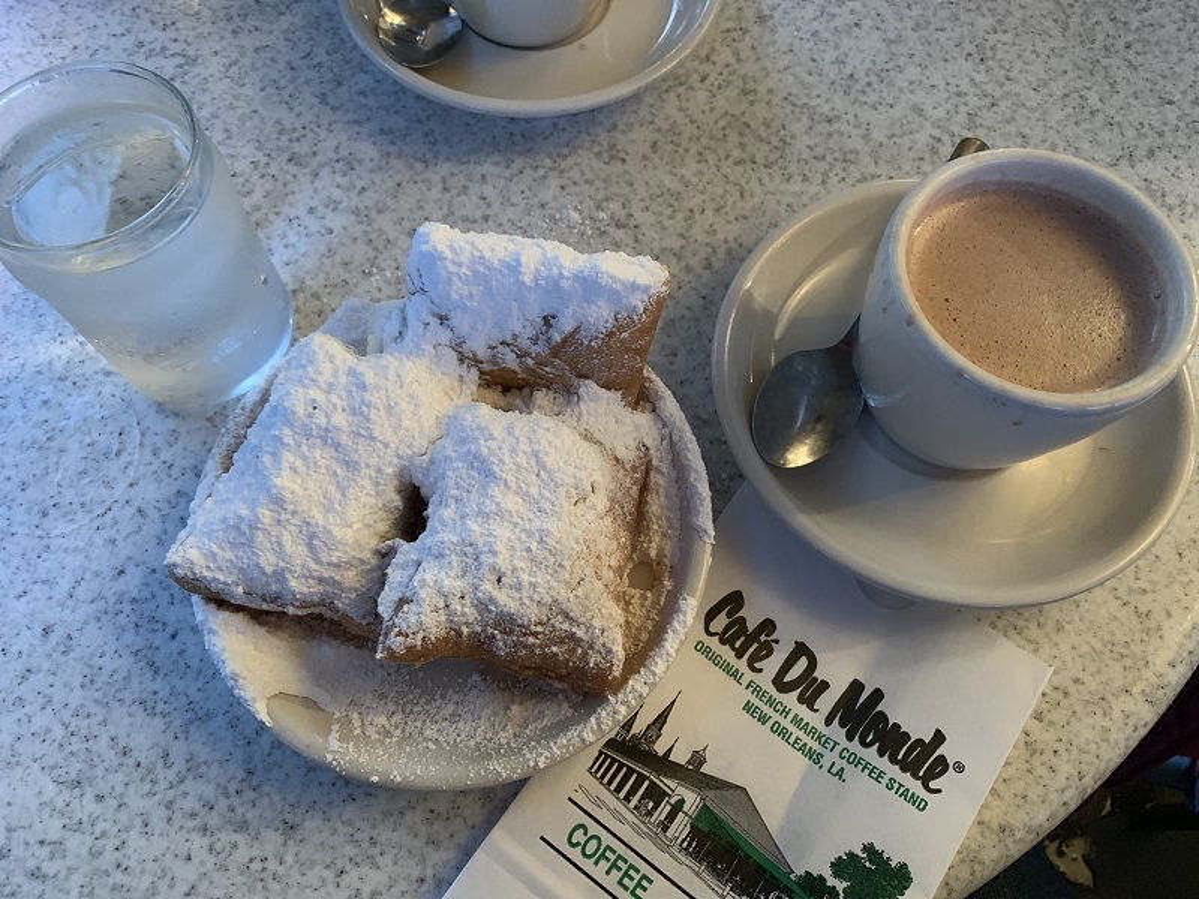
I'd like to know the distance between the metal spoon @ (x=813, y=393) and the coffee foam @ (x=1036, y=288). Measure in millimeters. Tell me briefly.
Going straight from the metal spoon @ (x=813, y=393) to the coffee foam @ (x=1036, y=288) covers 65 millimeters.
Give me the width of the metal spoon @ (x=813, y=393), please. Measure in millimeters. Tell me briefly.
The true width of the metal spoon @ (x=813, y=393) is 27 millimeters.
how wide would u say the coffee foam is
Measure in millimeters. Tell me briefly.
A gripper closing on the coffee foam needs an opening of about 69 millimeters.
